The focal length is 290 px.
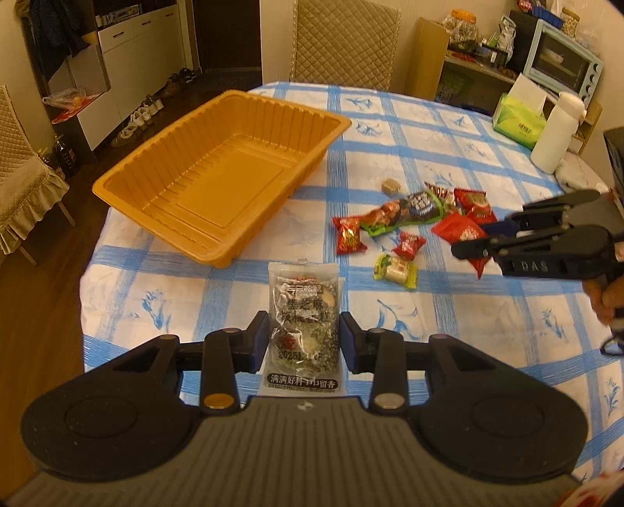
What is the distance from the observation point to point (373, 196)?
1.160 feet

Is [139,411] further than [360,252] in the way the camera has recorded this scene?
No

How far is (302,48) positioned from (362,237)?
1.023 meters

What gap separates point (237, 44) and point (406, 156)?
9.466 feet

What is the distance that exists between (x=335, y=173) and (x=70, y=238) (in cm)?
157.4

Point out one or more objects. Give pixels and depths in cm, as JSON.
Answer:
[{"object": "empty orange ribbed plastic tray", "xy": [272, 105], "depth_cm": 38.1}, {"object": "blue-checked tablecloth", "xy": [429, 312], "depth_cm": 25.9}]

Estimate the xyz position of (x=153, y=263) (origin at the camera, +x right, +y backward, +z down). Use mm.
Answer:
(-163, -283, 17)

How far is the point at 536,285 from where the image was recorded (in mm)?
277

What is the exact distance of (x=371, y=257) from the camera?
297 millimetres

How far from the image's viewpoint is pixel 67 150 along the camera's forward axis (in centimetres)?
142.5

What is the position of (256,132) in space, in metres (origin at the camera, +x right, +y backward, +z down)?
(-0.074, -0.420, -0.175)

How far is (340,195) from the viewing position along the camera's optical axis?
352 millimetres

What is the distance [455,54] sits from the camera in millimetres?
794

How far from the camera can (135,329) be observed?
0.237 metres

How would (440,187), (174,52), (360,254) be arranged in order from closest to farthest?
(360,254) < (440,187) < (174,52)

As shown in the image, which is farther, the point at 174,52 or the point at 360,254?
the point at 174,52

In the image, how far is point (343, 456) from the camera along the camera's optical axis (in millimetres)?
44

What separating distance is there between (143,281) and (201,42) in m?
3.205
